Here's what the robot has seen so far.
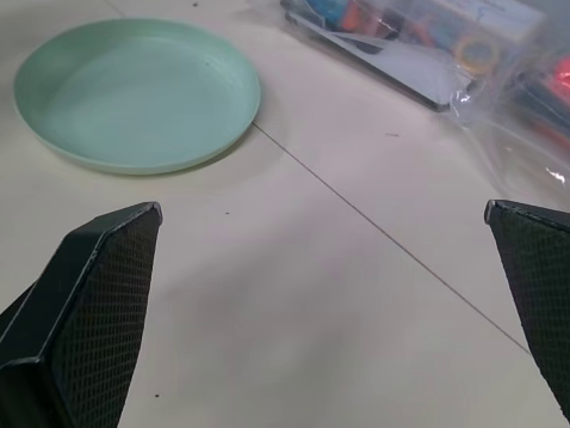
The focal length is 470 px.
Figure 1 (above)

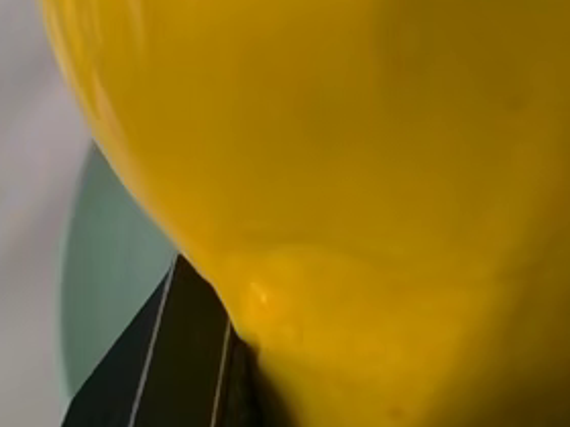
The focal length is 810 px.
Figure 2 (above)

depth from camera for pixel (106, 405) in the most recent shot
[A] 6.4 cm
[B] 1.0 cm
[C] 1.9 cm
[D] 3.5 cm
A
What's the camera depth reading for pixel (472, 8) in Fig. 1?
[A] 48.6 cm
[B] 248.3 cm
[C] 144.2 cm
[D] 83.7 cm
A
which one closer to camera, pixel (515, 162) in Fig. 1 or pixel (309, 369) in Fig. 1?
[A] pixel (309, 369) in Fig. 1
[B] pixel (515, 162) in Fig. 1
A
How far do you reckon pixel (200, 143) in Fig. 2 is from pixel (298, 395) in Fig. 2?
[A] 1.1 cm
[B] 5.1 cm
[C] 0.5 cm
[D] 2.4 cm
D
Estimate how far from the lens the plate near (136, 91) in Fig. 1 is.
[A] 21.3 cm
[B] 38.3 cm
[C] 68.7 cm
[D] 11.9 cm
B
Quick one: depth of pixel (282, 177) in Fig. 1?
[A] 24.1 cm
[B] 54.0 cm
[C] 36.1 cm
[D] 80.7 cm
C
